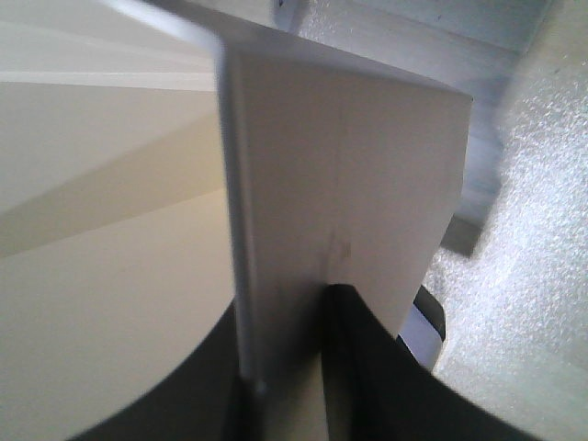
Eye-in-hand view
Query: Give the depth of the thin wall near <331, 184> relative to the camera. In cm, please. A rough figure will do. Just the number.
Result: 11
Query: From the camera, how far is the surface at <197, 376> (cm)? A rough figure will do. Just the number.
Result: 7
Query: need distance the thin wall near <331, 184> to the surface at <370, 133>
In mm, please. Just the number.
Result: 29
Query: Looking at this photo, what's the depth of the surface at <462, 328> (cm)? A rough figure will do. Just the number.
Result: 76
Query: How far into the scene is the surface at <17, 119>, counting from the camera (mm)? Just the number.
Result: 331
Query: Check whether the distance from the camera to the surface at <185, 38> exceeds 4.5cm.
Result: Yep.
